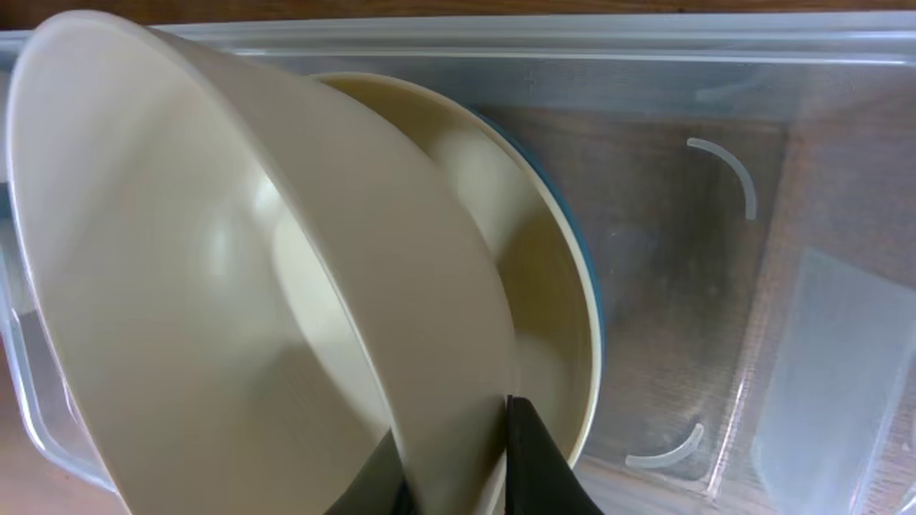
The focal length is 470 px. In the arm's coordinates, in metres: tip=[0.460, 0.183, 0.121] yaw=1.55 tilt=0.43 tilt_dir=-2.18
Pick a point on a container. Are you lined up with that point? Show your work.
Container: at (669, 109)
Spot straight below the gripper: (557, 280)
Error right in the image ≈ 0.041 m
Error up in the image ≈ 0.075 m
Image right, in the arm's axes = (cos(yaw), sin(yaw)) = (cos(1.55), sin(1.55)) = (0.021, 1.000)
Image up, in the arm's axes = (-sin(yaw), cos(yaw)) = (-1.000, 0.021)
Move = error right × image right + error up × image up = 0.041 × (0.021, 1.000) + 0.075 × (-1.000, 0.021) = (-0.074, 0.043) m
Target = tip + move = (0.460, 0.183) + (-0.074, 0.043) = (0.386, 0.226) m
Distance to move = √((-0.074)² + 0.043²) = 0.086 m
Lined up (within 0.02 m)? 0.086 ≥ 0.02, so no
